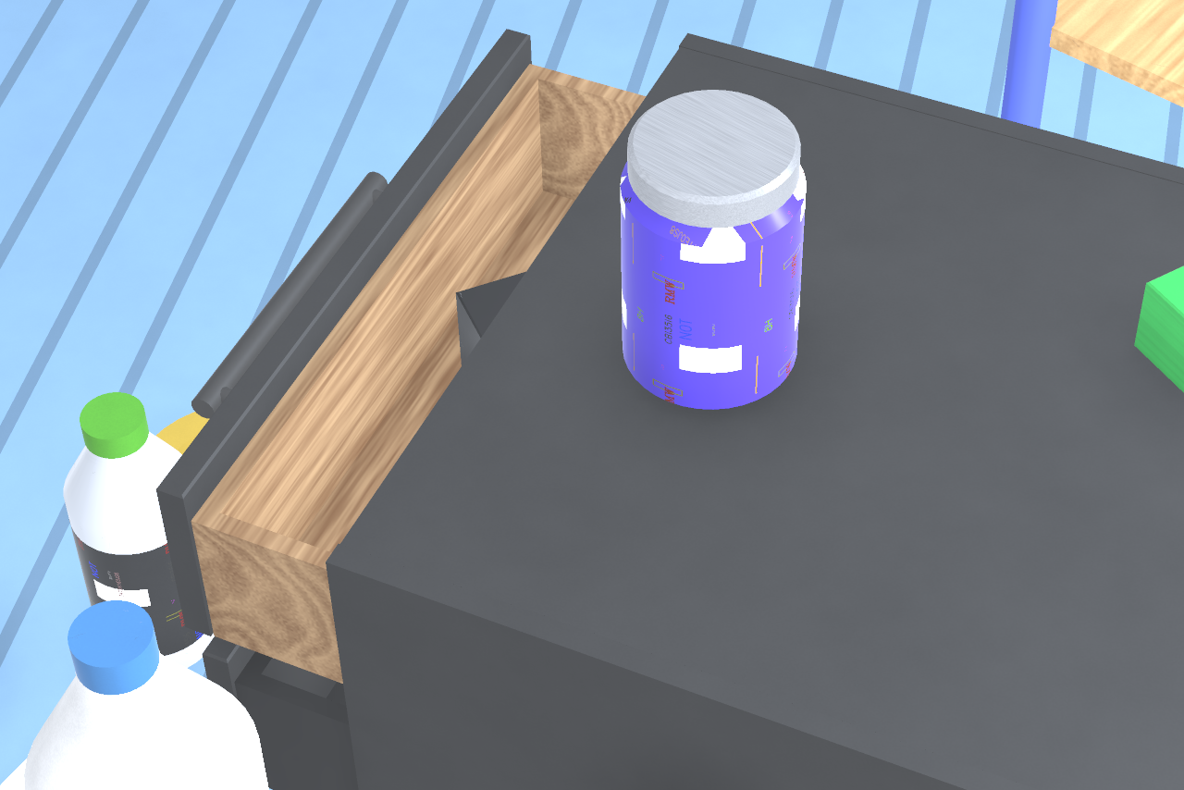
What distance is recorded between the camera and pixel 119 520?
1200mm

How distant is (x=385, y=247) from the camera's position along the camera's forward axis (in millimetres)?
1079

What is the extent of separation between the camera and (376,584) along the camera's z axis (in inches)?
36.54

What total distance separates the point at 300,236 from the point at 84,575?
1.046 feet

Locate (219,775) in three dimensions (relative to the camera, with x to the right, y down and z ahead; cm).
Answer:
(-13.6, 13.9, 93.9)

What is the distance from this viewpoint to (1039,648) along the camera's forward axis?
900 millimetres

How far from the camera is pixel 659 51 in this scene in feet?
5.29

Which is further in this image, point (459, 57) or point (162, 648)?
point (459, 57)

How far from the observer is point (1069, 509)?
3.098 ft

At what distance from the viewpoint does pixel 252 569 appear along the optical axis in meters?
0.99

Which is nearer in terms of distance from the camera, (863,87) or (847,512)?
(847,512)

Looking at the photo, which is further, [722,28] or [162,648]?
[722,28]

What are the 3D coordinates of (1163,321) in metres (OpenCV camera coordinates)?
(0.216, -0.028, 0.976)

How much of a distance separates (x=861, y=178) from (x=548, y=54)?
1.875 ft

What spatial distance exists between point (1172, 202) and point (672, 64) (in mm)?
224

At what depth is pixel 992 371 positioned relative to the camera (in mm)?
993

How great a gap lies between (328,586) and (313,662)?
0.06m
